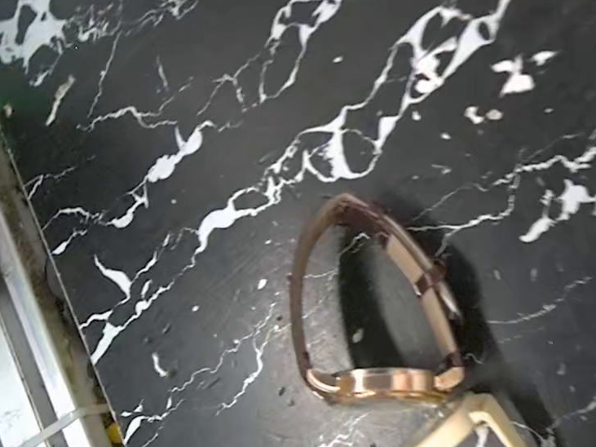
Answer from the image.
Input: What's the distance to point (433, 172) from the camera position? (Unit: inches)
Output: 7.7
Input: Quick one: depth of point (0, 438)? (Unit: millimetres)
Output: 266
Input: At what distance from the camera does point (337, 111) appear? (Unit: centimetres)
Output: 21.7
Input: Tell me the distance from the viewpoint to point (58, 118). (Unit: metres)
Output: 0.279
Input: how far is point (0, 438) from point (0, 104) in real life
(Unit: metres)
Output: 0.137
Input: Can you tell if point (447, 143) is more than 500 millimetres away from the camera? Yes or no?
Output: No.
